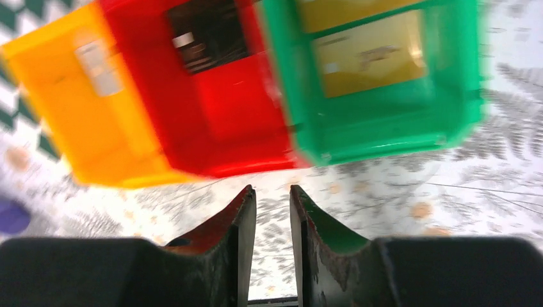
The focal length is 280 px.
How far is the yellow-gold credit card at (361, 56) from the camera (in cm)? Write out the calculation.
Actual span ≈ 8.6 cm
Edges: (317, 66), (421, 43)
Apparent span = sqrt((421 - 317)^2 + (66 - 43)^2) = 107 px
Depth = focal length * actual span / apparent span = 280 * 8.6 / 107 = 22.5 cm
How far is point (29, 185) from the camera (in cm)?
44.3
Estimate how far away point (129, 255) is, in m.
0.033
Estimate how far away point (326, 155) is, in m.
0.239
